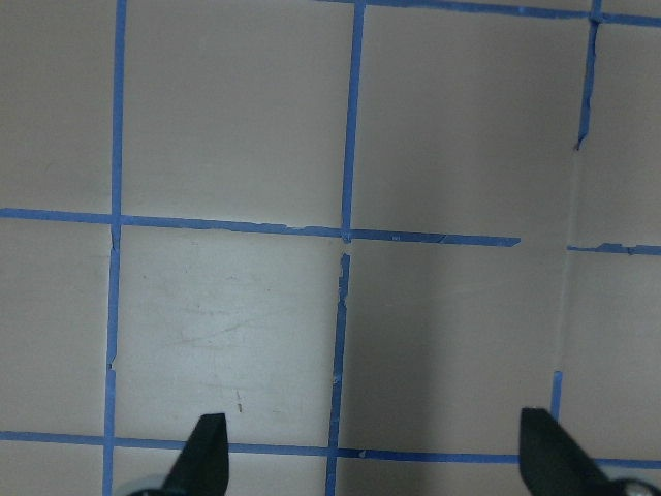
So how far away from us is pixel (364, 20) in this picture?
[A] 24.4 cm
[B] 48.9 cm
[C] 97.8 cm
[B]
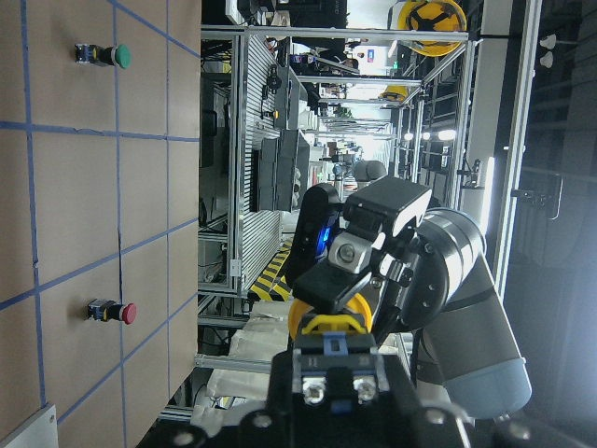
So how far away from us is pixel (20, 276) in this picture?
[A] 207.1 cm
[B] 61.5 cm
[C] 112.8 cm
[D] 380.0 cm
[B]
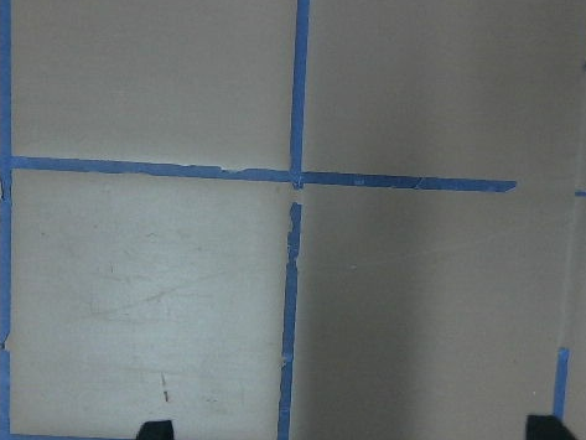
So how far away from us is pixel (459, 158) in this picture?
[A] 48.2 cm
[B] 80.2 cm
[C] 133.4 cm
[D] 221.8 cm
[A]
